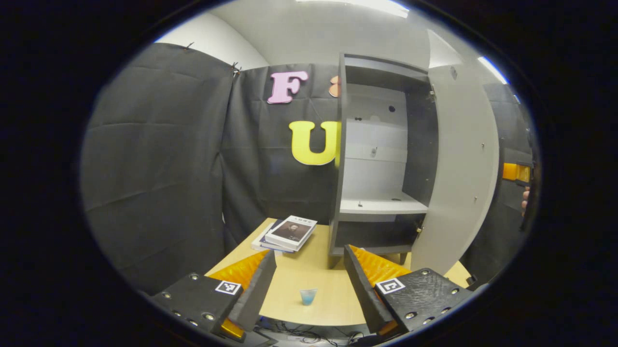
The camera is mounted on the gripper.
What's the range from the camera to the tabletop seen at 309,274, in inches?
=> 20.8
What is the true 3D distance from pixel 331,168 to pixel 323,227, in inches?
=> 17.6
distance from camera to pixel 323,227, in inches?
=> 38.1
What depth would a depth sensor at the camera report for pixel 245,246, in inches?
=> 26.8
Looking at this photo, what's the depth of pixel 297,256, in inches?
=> 26.0
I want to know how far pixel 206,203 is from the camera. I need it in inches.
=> 34.0
